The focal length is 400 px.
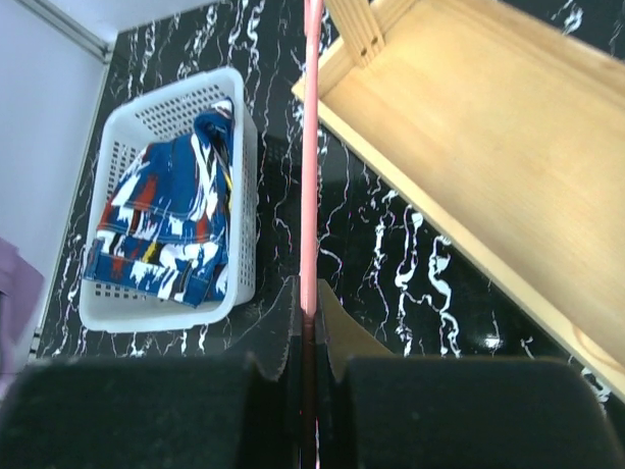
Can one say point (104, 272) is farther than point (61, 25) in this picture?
No

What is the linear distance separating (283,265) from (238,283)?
3.93 inches

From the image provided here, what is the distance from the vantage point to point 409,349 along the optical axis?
45.5cm

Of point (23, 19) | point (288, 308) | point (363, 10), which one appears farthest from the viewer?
point (23, 19)

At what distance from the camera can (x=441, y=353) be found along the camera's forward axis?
1.442ft

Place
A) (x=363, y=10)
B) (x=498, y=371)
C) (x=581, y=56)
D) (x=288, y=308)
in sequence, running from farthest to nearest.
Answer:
(x=363, y=10) → (x=581, y=56) → (x=288, y=308) → (x=498, y=371)

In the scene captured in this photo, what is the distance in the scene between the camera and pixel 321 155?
57.2 centimetres

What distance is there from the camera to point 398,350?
1.509 feet

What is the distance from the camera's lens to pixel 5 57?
0.759 meters

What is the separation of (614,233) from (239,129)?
431mm

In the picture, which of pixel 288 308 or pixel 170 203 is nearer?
pixel 288 308

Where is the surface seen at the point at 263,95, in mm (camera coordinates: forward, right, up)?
(651, -80, 227)

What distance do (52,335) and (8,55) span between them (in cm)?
54.3

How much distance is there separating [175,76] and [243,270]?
0.465 meters

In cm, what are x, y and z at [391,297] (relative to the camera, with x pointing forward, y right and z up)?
(47.9, 9.4, -7.5)

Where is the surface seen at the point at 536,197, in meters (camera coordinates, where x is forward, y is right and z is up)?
(0.432, 0.244, 0.041)

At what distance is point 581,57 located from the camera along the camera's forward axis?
409 millimetres

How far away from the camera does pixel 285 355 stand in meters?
0.078

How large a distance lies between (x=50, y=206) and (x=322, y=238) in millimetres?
647

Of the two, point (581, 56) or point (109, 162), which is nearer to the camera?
point (581, 56)

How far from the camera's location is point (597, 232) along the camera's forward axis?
399mm

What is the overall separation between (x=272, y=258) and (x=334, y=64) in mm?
285

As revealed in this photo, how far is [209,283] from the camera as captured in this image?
0.531m
